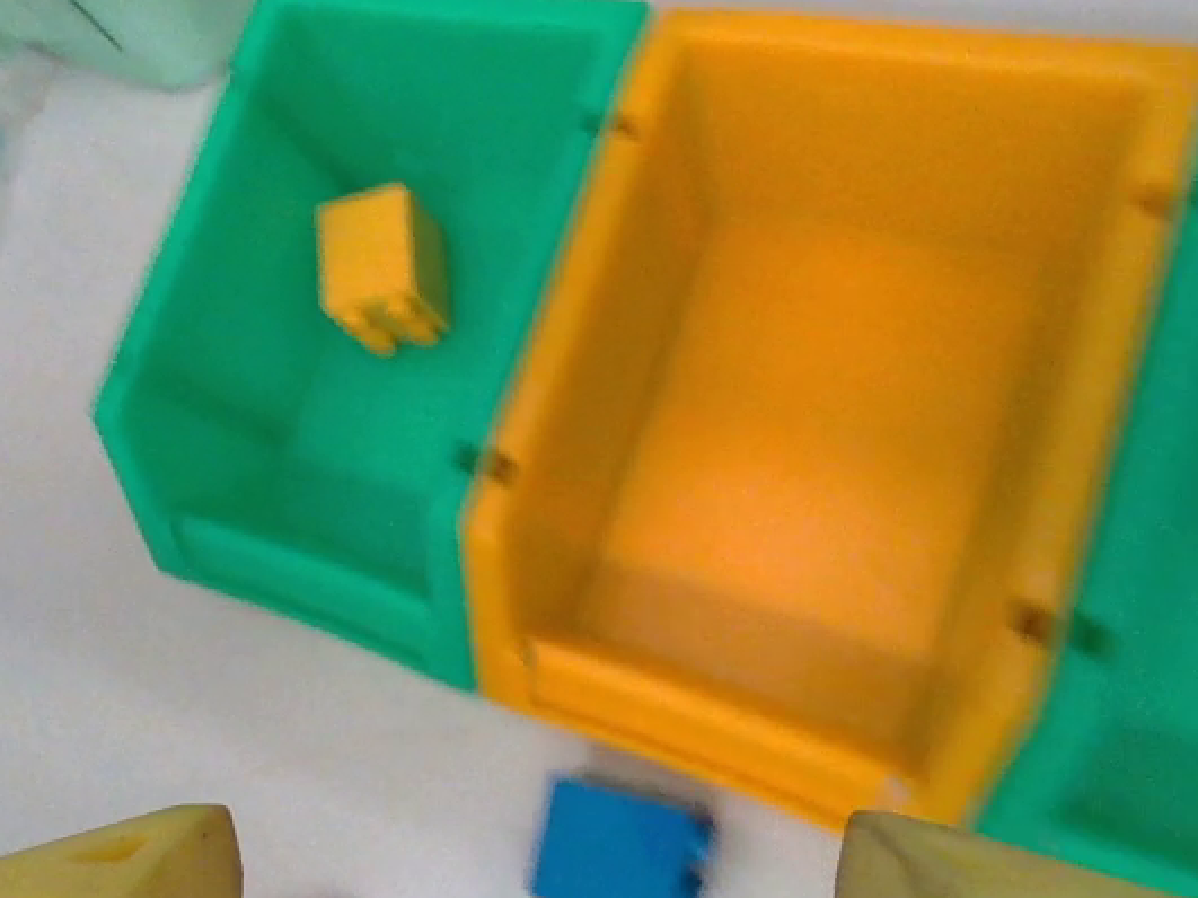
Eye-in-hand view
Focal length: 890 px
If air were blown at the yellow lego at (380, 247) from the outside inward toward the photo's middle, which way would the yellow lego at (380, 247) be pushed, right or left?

right

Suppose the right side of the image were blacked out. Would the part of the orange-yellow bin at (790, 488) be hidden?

yes

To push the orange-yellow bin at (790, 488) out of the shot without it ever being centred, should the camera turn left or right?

left

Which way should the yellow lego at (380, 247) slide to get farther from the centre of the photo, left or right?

left

